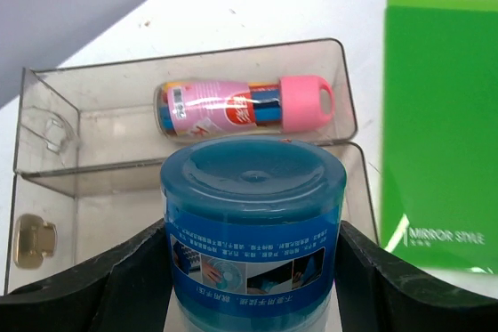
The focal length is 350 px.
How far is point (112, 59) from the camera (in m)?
0.317
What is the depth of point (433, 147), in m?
0.277
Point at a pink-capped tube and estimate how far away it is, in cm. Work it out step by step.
Position in the image: (244, 107)
Edges: (156, 112), (334, 102)
Size in the image = sqrt((334 - 156)^2 + (112 - 102)^2) = 178 px
Real size ≈ 13.3 cm
Depth = focal length * real size / size in the image = 350 * 13.3 / 178 = 26.2 cm
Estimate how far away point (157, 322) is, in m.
0.119
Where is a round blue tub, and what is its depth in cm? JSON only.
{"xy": [253, 238], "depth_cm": 9.6}
